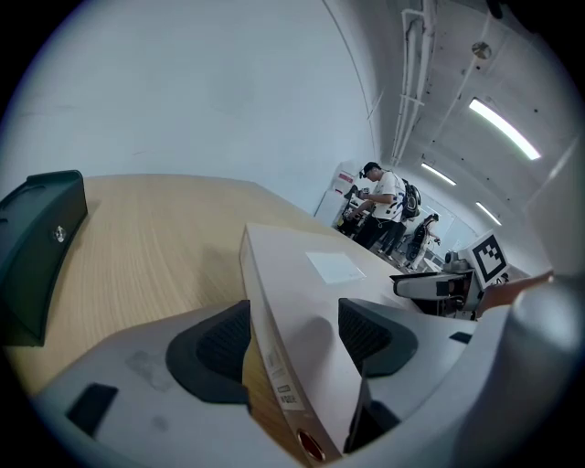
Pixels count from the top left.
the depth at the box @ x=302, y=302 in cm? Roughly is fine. 11
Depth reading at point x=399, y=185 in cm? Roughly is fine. 119
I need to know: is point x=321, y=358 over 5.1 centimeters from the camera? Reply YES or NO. YES
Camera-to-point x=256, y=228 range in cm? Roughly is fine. 19
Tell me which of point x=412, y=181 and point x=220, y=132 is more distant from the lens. point x=412, y=181
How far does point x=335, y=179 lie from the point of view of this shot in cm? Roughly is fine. 167
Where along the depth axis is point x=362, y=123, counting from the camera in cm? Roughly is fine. 143
